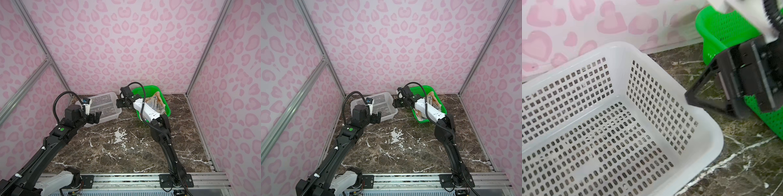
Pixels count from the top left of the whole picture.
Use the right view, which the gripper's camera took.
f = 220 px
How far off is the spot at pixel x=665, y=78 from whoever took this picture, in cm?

36.2 centimeters

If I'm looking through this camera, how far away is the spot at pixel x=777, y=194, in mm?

368 millimeters

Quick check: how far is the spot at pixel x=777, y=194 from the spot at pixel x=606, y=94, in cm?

34.3 centimeters

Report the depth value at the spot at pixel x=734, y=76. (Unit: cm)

22.9 centimeters

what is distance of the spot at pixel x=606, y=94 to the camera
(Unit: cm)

45.1 centimeters

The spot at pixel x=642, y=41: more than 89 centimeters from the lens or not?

No

